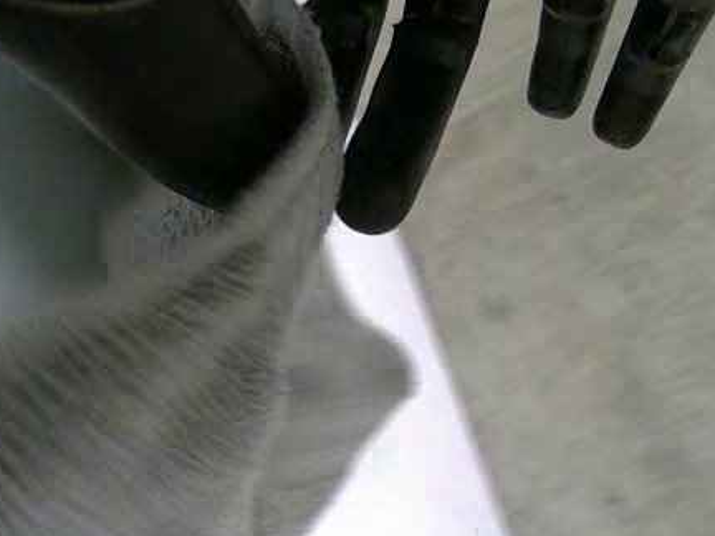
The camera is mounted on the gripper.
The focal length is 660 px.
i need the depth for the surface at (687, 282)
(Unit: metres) 0.570 metres
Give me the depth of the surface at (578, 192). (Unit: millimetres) 627 millimetres
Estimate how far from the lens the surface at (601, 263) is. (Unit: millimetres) 607 millimetres
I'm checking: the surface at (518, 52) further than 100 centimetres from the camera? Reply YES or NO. NO
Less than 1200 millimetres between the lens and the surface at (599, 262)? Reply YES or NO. YES
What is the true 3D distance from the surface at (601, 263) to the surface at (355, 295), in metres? 0.237 metres
